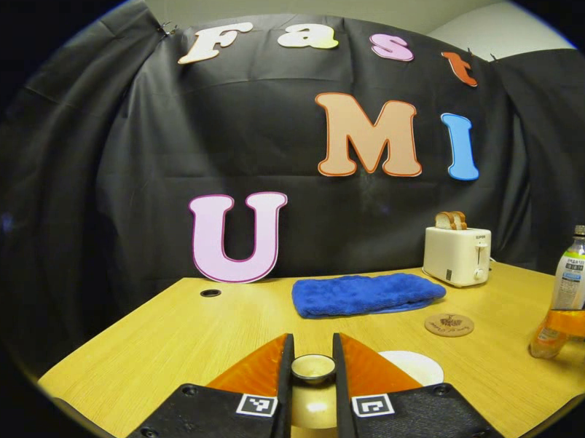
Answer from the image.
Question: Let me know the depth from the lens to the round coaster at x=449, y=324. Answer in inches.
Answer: ~11.6 in

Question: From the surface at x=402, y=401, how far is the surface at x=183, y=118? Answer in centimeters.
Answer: ~93.3 cm

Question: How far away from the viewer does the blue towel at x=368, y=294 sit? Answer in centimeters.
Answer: ~44.0 cm

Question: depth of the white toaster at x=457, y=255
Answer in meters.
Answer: ~0.494 m

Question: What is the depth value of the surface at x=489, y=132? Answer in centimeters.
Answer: ~72.9 cm

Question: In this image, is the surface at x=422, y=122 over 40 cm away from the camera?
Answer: yes

